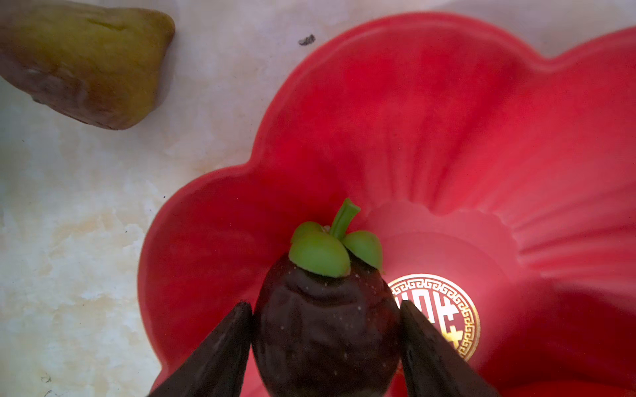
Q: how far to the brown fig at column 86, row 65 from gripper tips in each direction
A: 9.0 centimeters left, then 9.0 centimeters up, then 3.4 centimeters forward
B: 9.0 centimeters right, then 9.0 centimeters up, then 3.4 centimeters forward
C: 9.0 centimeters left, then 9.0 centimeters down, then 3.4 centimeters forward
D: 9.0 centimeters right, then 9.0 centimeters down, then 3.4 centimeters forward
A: A
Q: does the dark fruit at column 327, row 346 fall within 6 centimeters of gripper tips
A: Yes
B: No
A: A
